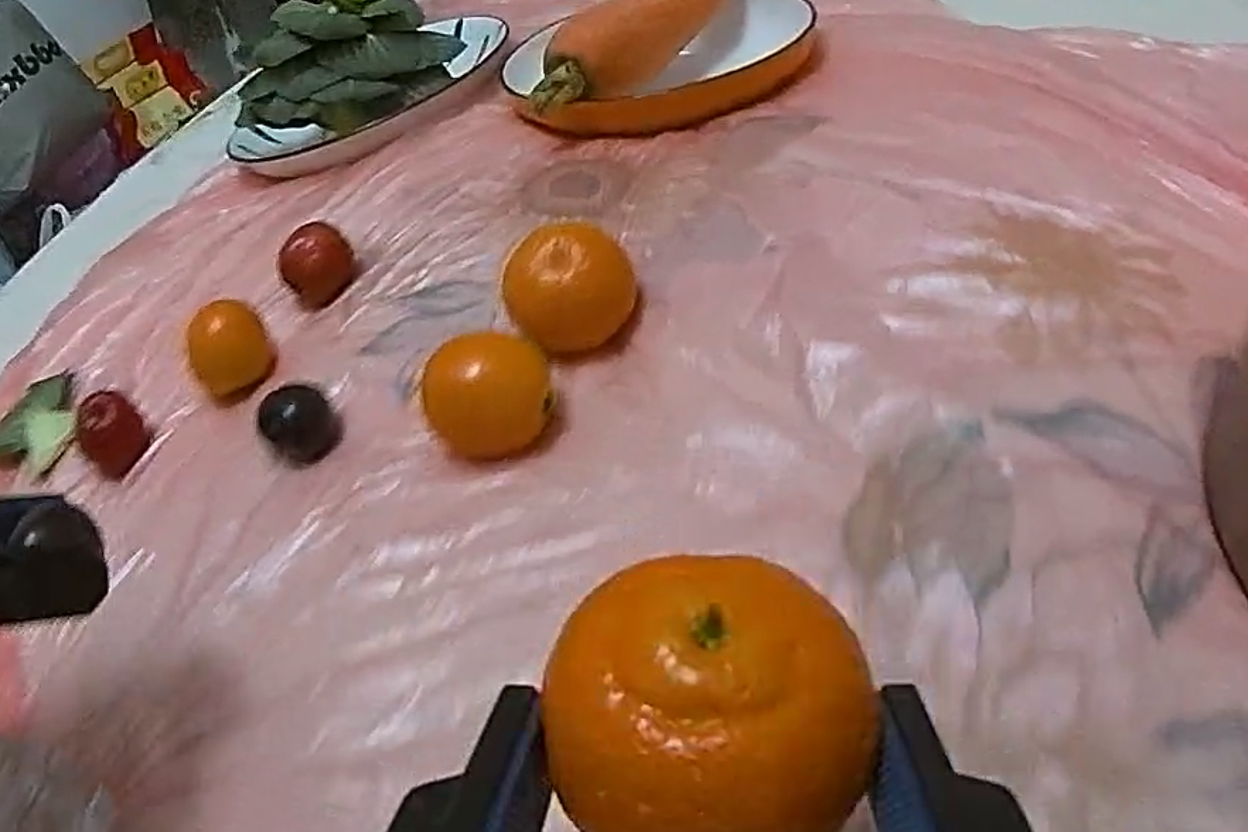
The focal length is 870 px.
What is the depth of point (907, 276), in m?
0.28
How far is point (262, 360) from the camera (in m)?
0.31
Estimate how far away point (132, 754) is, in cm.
20.5
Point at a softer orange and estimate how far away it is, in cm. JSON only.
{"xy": [712, 716], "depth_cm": 9.5}
